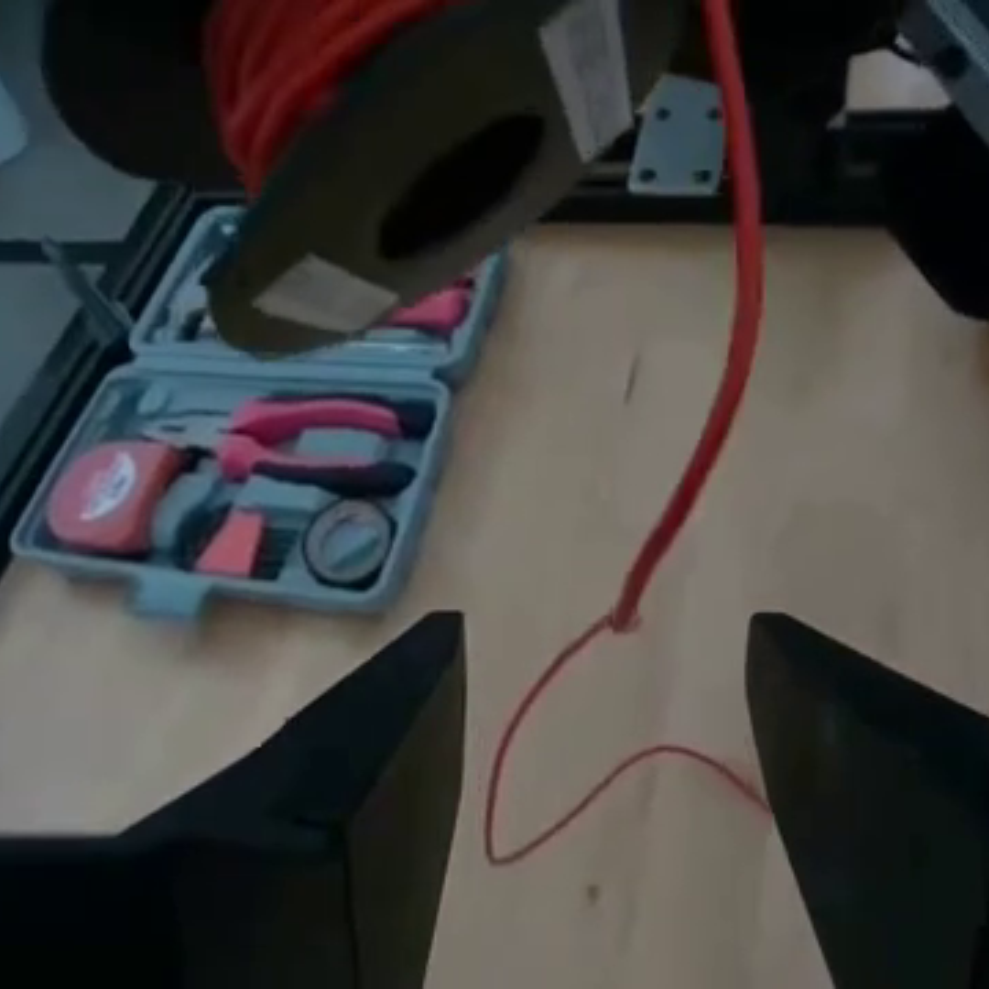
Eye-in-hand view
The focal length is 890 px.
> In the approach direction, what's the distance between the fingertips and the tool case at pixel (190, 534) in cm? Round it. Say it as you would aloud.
Thirty centimetres.
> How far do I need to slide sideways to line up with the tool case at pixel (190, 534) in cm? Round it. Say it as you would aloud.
Left: seventeen centimetres.
